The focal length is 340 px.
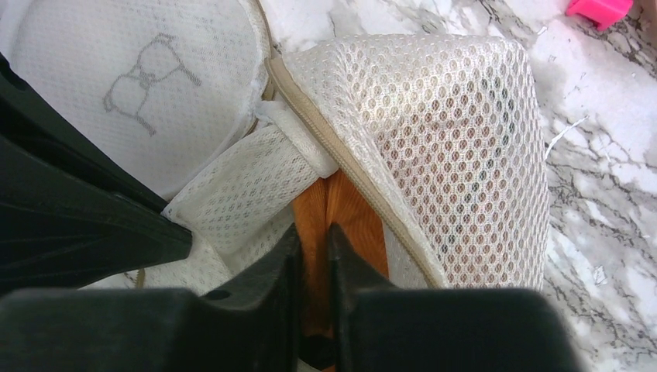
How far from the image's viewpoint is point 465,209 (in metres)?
0.125

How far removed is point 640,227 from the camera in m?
0.194

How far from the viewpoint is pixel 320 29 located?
19.2 cm

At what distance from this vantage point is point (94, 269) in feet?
0.396

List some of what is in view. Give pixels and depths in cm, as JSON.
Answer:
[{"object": "orange-brown bra", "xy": [341, 213], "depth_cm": 13.7}]

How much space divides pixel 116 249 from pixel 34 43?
0.533 ft

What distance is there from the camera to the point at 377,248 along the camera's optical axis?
0.464ft

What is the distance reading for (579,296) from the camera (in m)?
0.196

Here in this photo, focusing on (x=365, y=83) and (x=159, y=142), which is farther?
(x=159, y=142)

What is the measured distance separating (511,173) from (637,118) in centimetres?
13.4

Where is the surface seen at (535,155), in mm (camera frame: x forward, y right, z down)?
(128, 79, -13)

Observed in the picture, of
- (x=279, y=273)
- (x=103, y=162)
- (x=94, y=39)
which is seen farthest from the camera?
(x=94, y=39)

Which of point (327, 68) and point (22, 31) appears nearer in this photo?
point (327, 68)

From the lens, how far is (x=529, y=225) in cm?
12.6

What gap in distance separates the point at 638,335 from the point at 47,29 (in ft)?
1.276

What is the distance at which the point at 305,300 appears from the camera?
0.406 feet

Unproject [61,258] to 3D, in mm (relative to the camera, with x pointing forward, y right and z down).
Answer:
(109, -88, 23)

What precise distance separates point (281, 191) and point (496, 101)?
3.43 inches
